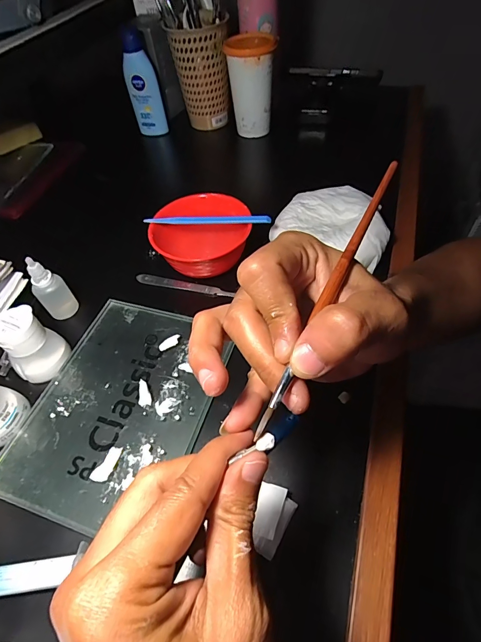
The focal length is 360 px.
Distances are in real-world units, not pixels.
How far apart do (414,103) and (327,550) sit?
2.730 feet

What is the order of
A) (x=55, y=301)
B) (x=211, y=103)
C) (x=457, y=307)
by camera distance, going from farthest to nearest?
(x=211, y=103), (x=55, y=301), (x=457, y=307)

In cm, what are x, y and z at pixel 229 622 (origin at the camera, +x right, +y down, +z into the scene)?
(-0.4, 10.6, 12.7)

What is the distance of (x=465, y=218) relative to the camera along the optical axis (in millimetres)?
1048

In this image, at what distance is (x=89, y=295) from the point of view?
58.3cm

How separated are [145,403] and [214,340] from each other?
0.159 metres

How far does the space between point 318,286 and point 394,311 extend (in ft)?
0.137

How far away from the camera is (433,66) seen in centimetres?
91.6

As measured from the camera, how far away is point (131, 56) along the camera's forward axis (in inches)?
21.30

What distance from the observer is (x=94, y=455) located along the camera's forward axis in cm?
29.1

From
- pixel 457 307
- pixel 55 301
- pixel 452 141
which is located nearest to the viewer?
pixel 457 307

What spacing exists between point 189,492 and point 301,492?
0.150 meters

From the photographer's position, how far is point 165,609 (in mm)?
122

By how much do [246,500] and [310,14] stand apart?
3.763 ft

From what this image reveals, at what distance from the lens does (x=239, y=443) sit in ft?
0.547

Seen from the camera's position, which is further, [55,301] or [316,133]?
[316,133]

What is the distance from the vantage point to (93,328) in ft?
1.216

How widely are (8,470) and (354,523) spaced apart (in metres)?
0.271

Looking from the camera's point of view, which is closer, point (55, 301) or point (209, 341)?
point (209, 341)

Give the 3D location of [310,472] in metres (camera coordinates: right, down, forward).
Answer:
(0.053, 0.114, 0.272)

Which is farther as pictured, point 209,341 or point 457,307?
point 457,307

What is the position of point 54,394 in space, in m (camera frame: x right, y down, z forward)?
(-0.169, 0.067, 0.325)

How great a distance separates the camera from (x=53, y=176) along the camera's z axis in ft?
1.953
